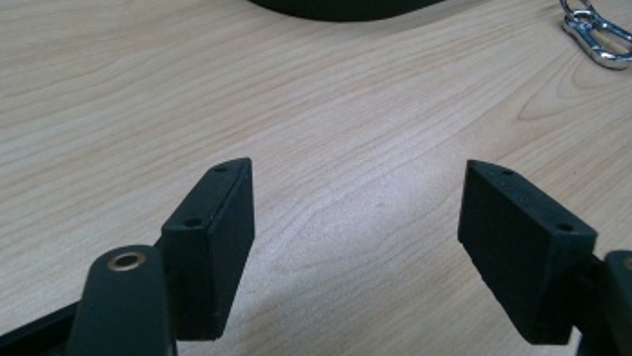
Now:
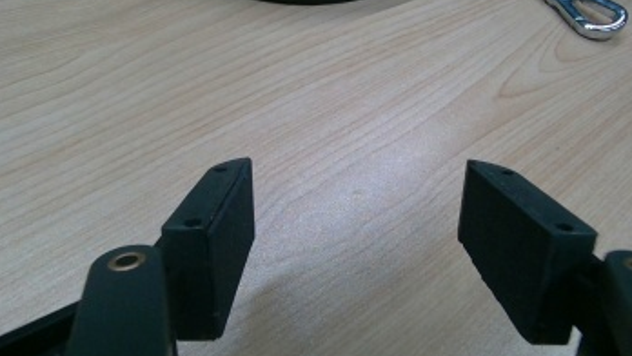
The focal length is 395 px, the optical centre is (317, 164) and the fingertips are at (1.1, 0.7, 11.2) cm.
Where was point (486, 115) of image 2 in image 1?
[505, 136]
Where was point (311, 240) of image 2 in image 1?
[337, 249]
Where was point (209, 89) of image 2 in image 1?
[240, 99]
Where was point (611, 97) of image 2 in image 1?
[626, 125]
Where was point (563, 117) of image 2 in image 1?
[580, 142]
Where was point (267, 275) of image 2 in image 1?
[294, 280]
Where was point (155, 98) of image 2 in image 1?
[188, 105]
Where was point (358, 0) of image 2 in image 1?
[383, 20]
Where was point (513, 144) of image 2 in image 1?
[531, 166]
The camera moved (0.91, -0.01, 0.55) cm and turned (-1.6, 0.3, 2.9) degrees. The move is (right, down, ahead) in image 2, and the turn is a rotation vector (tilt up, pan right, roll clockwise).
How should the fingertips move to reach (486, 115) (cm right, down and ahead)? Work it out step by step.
In image 1: (505, 136)
Lens distortion: small
With the camera's turn undone = (505, 136) rotated by (1.6, -0.3, -2.9) degrees = (501, 116)
Shift in x = 501 − 486 = 15 px
Pixels from centre = 501 − 317 = 184 px
Depth = (focal length × move right − pixels from centre × move ahead) ÷ shift = (395 × 0.91 − 184 × 0.55) ÷ 15 = (359.45 − 101.2) ÷ 15 = 258.25 ÷ 15 = 17.2 cm
Right of the camera = (x − centre x) × depth ÷ focal length = (486 − 317) × 17.2 ÷ 395 = 7.4 cm
Down from the camera = (y − centre y) × depth ÷ focal length = (115 − 164) × 17.2 ÷ 395 = -2.1 cm
Offset = (right, down, depth) − fingertips = (7.4, -2.1, 17.2) − (1.1, 0.7, 11.2) = (6.3, -2.8, 6.0) cm
Would closing now pinch that exact spot? no
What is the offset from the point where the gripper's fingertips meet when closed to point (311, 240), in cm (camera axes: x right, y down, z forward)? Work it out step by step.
In image 1: (337, 249)
Lens distortion: small
With the camera's turn undone = (337, 249) rotated by (1.6, -0.3, -2.9) degrees = (339, 236)
Shift in x = 339 − 311 = 28 px
Pixels from centre = 339 − 317 = 22 px
Depth = (focal length × move right − pixels from centre × move ahead) ÷ shift = (395 × 0.91 − 22 × 0.55) ÷ 28 = (359.45 − 12.1) ÷ 28 = 347.35 ÷ 28 = 12.4 cm
Right of the camera = (x − centre x) × depth ÷ focal length = (311 − 317) × 12.4 ÷ 395 = -0.2 cm
Down from the camera = (y − centre y) × depth ÷ focal length = (240 − 164) × 12.4 ÷ 395 = 2.4 cm
Offset = (right, down, depth) − fingertips = (-0.2, 2.4, 12.4) − (1.1, 0.7, 11.2) = (-1.3, 1.7, 1.2) cm
Would closing now pinch that exact spot? no
